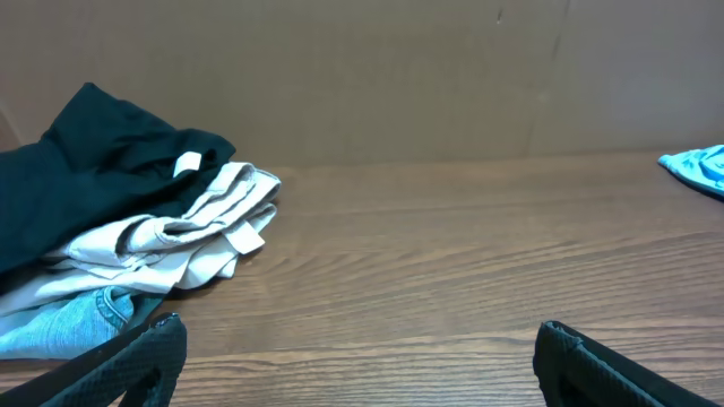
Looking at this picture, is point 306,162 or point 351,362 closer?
point 351,362

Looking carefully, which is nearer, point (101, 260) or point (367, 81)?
point (101, 260)

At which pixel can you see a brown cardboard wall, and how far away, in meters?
(453,78), 0.562 meters

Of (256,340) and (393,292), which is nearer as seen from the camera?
(256,340)

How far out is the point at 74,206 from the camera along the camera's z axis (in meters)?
0.301

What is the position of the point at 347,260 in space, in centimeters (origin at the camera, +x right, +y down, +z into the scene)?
(-1.7, 6.1, 39.9)

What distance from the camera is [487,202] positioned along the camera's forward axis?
1.656 feet

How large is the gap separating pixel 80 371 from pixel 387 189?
1.614 feet

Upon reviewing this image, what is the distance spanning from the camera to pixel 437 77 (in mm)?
559

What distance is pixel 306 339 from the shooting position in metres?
0.307

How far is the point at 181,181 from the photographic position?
1.208 ft

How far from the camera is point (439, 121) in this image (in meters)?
0.598

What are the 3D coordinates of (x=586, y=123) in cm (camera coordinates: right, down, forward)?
(38.6, -13.9, 63.1)

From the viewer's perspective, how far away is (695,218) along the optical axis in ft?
1.526

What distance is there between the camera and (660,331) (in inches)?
12.21

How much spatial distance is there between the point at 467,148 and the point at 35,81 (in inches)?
25.68

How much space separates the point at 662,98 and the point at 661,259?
37.9cm

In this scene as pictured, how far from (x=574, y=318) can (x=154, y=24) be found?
596mm
